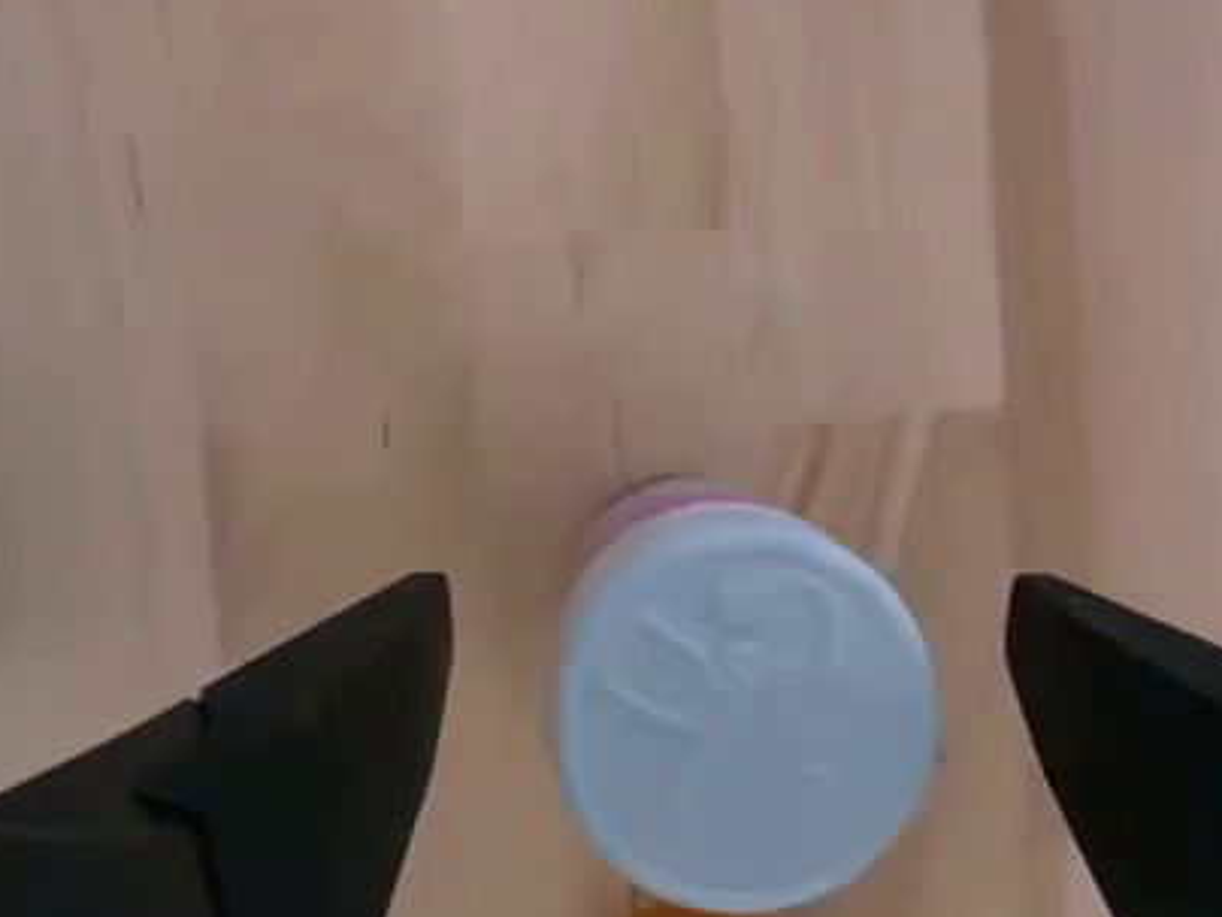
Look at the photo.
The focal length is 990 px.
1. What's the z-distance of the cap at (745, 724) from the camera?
It's 9.2 centimetres away.
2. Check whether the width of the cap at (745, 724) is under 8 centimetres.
Yep
